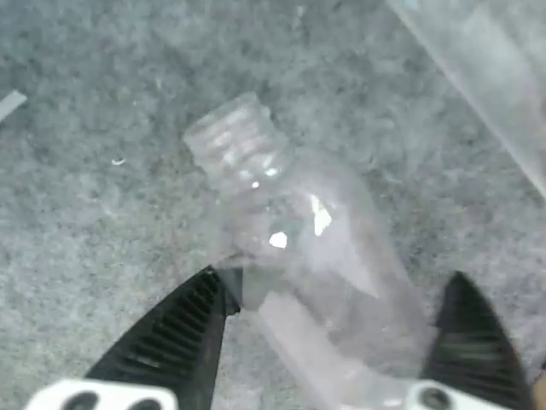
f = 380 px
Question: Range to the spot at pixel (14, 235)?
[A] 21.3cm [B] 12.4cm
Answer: B

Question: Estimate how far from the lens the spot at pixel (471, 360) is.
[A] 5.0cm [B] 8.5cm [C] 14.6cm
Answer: B

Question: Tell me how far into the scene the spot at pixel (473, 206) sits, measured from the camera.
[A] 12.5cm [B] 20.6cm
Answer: A

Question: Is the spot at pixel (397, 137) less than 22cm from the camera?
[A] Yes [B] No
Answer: A

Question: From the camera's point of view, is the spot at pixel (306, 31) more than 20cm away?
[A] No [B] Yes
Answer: A

